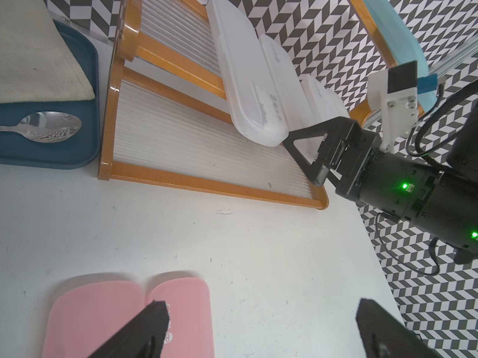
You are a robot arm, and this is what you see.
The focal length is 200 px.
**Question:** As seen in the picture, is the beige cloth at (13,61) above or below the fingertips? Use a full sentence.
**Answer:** In the picture, the beige cloth at (13,61) is above the fingertips.

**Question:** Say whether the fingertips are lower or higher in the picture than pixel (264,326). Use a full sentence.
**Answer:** The fingertips are higher in the picture.

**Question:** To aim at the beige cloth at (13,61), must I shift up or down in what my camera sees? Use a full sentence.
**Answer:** Judging by the wrist camera, the tool tip reaches alignment with the beige cloth by moving up.

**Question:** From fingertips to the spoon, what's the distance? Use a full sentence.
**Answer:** The gap from the gripper tips to the spoon is around 288 millimeters.

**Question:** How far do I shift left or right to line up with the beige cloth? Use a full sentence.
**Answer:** Measured left/right from the fingertips, the beige cloth sits 271 millimeters to the left.

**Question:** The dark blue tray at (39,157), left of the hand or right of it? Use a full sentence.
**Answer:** To bring the tool in line with the dark blue tray, nudge it left.

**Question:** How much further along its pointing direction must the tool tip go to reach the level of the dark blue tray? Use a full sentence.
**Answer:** Depth-wise, along the approach, the dark blue tray lies in front of the fingers by 151 millimeters.

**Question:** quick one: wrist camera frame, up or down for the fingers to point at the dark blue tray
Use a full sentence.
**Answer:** To be aimed dead at the dark blue tray, I should move in my camera view up.

